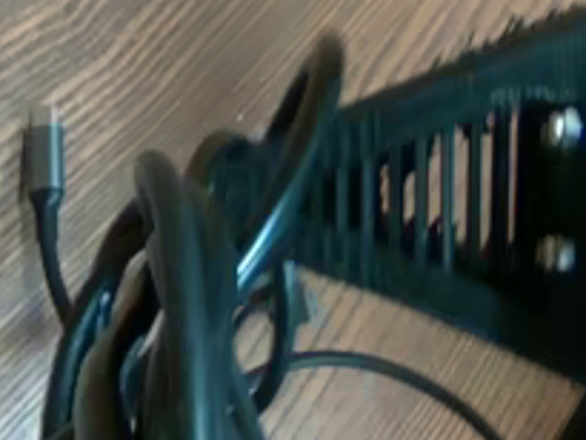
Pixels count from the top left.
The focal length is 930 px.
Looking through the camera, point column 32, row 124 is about 11 inches away.
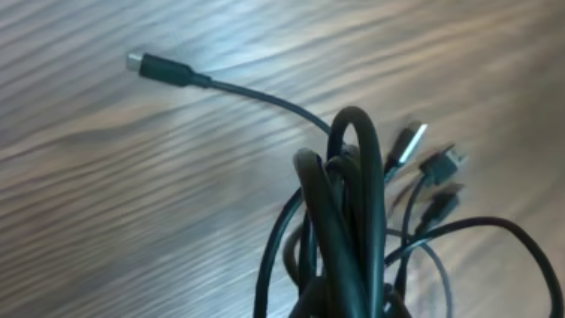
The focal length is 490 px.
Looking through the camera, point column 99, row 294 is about 11 inches away.
